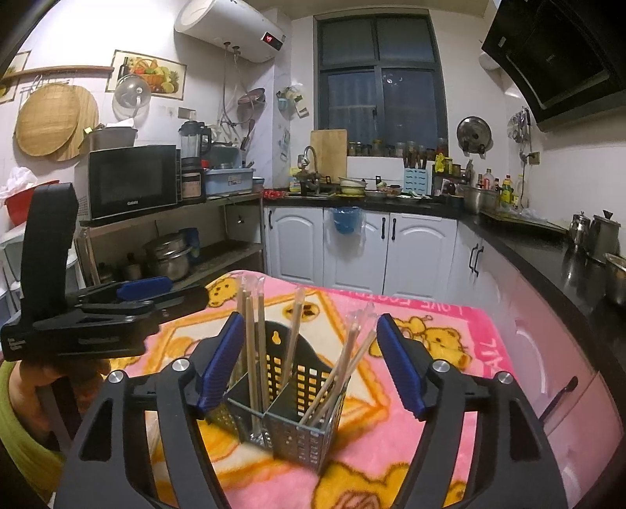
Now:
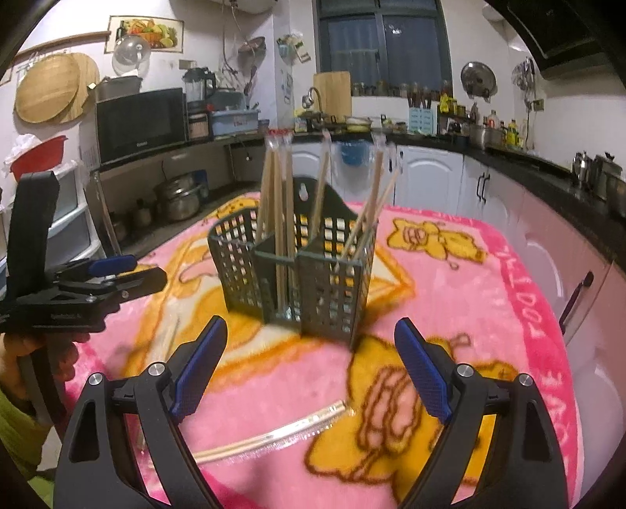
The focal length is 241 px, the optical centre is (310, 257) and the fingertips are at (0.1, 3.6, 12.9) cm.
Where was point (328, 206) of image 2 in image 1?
[301, 354]
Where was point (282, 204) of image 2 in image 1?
[255, 344]
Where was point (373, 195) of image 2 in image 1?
[346, 352]
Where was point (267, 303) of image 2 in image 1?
[241, 429]
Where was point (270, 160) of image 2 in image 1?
[243, 302]
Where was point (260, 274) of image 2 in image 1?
[234, 413]
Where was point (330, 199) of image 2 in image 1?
[302, 348]
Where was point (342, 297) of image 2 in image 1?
[308, 446]
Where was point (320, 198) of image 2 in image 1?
[292, 346]
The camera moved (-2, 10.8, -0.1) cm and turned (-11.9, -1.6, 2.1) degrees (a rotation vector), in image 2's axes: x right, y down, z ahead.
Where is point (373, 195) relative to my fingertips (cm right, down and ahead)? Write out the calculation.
Match in image 1: (346, 352)
Lens distortion: too large to triangulate
Depth ≈ 20.9 cm
Right of the camera ≈ 5.7 cm
Down from the camera ≈ -5.6 cm
Offset = (right, down, depth) − fingertips = (5.7, -5.6, 20.9) − (0.1, 3.6, 12.9) = (5.6, -9.2, 8.0) cm
Is that point where the fingertips would close? no
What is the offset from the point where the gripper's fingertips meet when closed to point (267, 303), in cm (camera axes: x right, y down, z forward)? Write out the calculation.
Match in image 1: (241, 429)
Lens distortion: too large to triangulate
Depth ≈ 27.0 cm
Right of the camera ≈ -5.0 cm
Down from the camera ≈ 5.3 cm
Offset = (right, down, depth) − fingertips = (-5.0, 5.3, 27.0) − (0.1, 3.6, 12.9) = (-5.1, 1.7, 14.1) cm
Is that point where the fingertips would close? no
